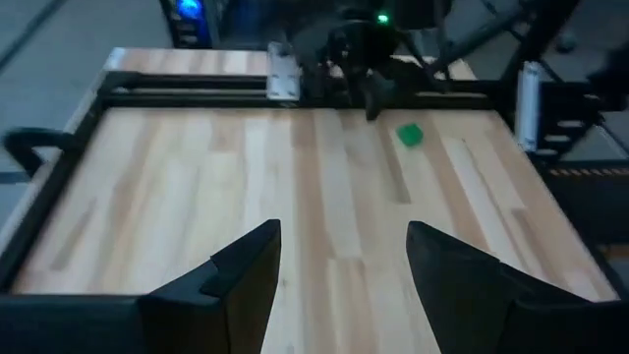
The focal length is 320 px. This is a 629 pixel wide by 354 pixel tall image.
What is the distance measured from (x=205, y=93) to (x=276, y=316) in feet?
1.33

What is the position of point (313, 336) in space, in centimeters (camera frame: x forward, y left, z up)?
(34.7, 0.5, -17.2)

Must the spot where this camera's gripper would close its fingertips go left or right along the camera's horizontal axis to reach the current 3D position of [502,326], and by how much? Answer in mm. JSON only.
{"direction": "right", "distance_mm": 25}

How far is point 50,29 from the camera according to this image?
2.18 metres

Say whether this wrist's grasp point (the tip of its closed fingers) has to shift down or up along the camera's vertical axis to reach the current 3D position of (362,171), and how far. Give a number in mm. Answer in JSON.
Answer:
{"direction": "up", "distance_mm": 32}

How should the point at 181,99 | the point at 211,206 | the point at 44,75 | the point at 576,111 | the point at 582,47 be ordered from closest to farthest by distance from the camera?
the point at 211,206, the point at 181,99, the point at 576,111, the point at 44,75, the point at 582,47

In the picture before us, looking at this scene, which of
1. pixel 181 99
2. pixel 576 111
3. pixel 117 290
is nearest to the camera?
pixel 117 290

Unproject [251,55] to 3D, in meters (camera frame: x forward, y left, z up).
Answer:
(0.682, 0.143, 0.267)

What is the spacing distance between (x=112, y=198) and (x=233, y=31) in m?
1.87

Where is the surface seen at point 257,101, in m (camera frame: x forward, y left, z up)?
(0.571, 0.109, 0.140)

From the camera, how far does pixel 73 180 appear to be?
44.8 centimetres

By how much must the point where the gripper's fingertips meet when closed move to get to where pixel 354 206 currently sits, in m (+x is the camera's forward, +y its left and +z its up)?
(0.349, -0.043, -0.020)

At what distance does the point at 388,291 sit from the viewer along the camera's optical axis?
384 mm

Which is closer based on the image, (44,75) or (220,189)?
(220,189)

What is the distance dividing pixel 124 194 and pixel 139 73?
261 mm

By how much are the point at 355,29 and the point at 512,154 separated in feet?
1.27

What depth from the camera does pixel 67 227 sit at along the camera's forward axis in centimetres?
40.4

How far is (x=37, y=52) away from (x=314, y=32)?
2.54 m

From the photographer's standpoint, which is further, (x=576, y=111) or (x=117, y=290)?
(x=576, y=111)

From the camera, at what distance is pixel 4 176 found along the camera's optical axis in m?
1.42

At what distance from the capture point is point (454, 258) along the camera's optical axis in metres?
0.07

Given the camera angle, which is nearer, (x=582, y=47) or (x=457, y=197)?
(x=457, y=197)

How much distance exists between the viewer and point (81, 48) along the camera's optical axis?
207.3cm

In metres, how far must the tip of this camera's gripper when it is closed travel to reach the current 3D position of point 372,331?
0.29

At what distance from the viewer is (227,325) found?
0.193ft

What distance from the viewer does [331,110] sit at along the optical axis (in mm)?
587

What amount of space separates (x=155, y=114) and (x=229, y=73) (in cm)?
16.9
